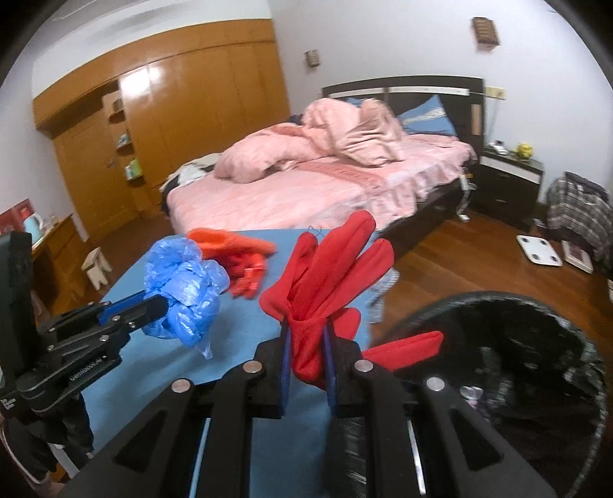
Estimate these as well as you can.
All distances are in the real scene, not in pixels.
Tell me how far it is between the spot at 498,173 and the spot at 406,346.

66.6 in

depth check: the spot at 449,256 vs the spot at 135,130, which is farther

The spot at 135,130

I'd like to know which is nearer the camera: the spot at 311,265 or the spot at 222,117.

The spot at 311,265

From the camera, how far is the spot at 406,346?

4.5 in

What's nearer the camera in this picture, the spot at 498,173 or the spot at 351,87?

The spot at 498,173

